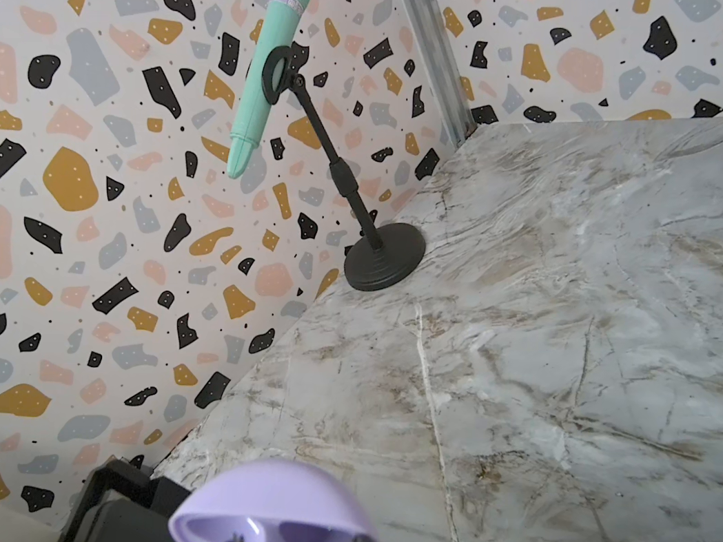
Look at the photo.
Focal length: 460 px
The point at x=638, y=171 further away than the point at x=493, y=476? yes
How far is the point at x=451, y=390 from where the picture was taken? 18 inches from the camera.
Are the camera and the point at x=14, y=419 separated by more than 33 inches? no
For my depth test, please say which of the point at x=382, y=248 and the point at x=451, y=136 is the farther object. The point at x=451, y=136 is farther.
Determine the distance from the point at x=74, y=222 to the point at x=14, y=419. Close to 9 inches.
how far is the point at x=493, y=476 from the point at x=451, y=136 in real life 23 inches or so.
